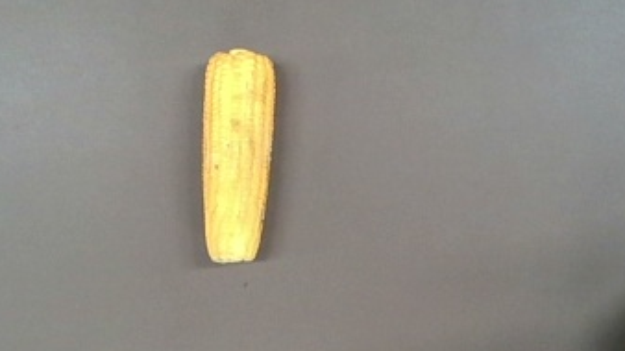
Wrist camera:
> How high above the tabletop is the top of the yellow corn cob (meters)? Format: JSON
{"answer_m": 0.05}
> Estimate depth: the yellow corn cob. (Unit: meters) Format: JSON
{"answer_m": 0.51}
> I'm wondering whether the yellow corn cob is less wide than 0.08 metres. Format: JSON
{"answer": true}
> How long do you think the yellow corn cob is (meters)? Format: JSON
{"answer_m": 0.15}
